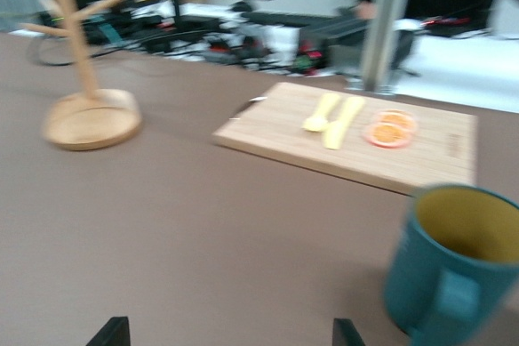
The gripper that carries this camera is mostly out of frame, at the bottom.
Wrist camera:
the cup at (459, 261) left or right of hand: Right
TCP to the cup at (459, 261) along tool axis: 4.4 centimeters
